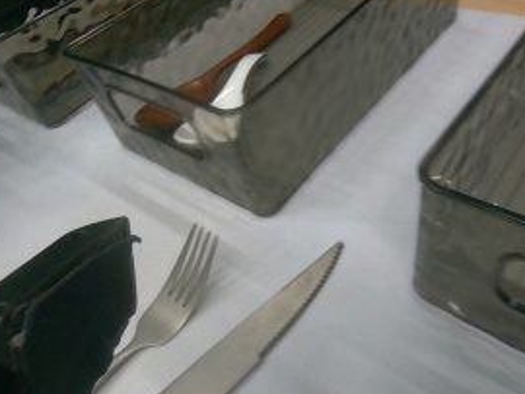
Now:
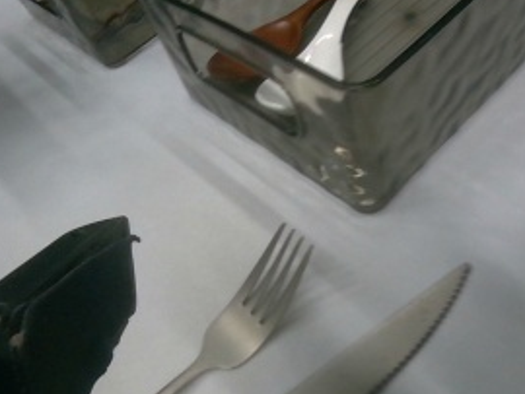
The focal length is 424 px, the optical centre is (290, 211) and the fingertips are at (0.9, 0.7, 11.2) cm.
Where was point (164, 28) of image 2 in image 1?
[96, 89]
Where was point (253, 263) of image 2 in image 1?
[174, 262]
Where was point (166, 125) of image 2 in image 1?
[101, 168]
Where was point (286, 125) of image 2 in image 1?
[197, 153]
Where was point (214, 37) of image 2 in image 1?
[137, 91]
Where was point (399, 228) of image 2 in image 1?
[290, 224]
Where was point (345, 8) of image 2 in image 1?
[245, 67]
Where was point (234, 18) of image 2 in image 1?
[156, 79]
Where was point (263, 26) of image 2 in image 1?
[181, 84]
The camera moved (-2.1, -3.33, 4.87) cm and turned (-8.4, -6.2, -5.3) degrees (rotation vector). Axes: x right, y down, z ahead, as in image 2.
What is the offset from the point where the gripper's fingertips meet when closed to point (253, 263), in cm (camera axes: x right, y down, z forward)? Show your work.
In image 1: (174, 262)
Lens distortion: small
Without the rotation = (174, 262) rotated by (8.4, 6.2, 5.3) degrees = (221, 191)
Parallax in y = 191 − 263 = -72 px
Pixels from centre = 191 − 211 = -20 px
Depth = (focal length × move down − pixels from centre × move ahead) / parallax = (424 × (-3.33) − (-20) × 4.87) / (-72) = (-1411.92 − (-97.4)) / (-72) = -1314.52 / (-72) = 18.3 cm
Right of the camera = (x − centre x) × depth / focal length = (253 − 290) × 18.3 / 424 = -1.6 cm
Down from the camera = (y − centre y) × depth / focal length = (263 − 211) × 18.3 / 424 = 2.2 cm
From the fingertips = (right, down, depth) − fingertips = (-1.6, 2.2, 18.3) − (0.9, 0.7, 11.2) = (-2.5, 1.5, 7.1) cm
Between the fingers? no
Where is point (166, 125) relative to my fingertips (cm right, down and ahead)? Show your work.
In image 1: (101, 168)
Lens distortion: small
Without the rotation = (101, 168) rotated by (8.4, 6.2, 5.3) degrees = (157, 92)
Parallax in y = 92 − 125 = -33 px
Pixels from centre = 92 − 211 = -119 px
Depth = (focal length × move down − pixels from centre × move ahead) / parallax = (424 × (-3.33) − (-119) × 4.87) / (-33) = (-1411.92 − (-579.53)) / (-33) = -832.39 / (-33) = 25.2 cm
Right of the camera = (x − centre x) × depth / focal length = (166 − 290) × 25.2 / 424 = -7.4 cm
Down from the camera = (y − centre y) × depth / focal length = (125 − 211) × 25.2 / 424 = -5.1 cm
From the fingertips = (right, down, depth) − fingertips = (-7.4, -5.1, 25.2) − (0.9, 0.7, 11.2) = (-8.3, -5.8, 14.0) cm
Between the fingers? no
